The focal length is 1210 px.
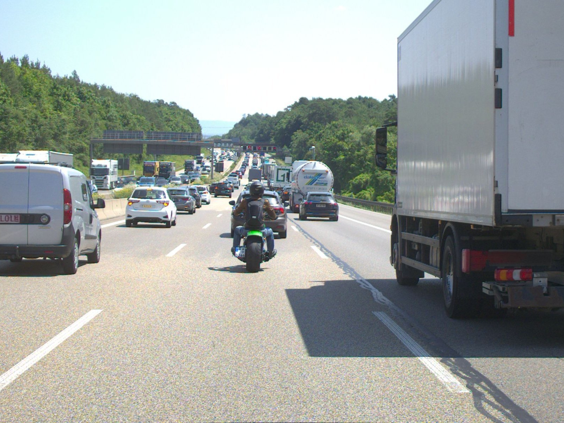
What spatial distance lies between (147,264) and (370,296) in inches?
281

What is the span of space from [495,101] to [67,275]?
32.9ft

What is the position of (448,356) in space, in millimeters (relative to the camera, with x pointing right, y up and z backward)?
(1520, -1318, -11063)

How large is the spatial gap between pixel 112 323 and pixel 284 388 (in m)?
4.56

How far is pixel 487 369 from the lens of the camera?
10310mm

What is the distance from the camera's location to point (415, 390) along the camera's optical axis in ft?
30.1

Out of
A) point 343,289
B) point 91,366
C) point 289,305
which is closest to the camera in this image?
point 91,366

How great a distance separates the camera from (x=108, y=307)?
15.1m

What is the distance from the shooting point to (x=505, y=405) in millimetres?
8702

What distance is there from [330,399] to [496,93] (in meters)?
4.33

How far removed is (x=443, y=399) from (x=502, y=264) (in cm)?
432

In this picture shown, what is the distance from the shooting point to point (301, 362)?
10.6 metres

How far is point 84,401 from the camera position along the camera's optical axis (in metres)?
8.54

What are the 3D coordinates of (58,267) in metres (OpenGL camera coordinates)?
(-3.66, -0.90, -19.80)

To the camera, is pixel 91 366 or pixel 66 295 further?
pixel 66 295

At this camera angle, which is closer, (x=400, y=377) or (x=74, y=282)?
(x=400, y=377)

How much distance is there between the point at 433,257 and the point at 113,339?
23.0 ft

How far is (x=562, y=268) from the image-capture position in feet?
36.9

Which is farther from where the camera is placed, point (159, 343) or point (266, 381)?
point (159, 343)

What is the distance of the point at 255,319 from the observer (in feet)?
46.0

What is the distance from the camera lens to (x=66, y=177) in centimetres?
1982

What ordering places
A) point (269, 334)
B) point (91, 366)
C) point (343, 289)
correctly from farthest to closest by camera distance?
point (343, 289) → point (269, 334) → point (91, 366)

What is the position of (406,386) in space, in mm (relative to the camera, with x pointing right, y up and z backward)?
(955, -1336, -9291)
